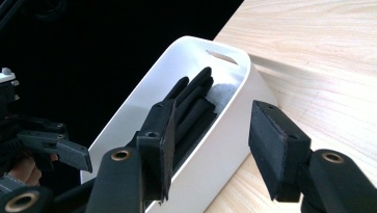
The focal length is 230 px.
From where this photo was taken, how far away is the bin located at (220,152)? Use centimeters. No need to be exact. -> 24
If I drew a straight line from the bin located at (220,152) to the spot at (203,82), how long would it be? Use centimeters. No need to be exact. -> 10
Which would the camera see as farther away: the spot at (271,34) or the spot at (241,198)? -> spot at (271,34)
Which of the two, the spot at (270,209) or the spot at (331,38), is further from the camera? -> spot at (331,38)
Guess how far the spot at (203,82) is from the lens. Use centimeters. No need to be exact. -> 30
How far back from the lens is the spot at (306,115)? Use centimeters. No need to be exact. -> 26
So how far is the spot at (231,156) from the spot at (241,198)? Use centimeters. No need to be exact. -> 5
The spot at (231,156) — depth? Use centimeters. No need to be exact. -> 26
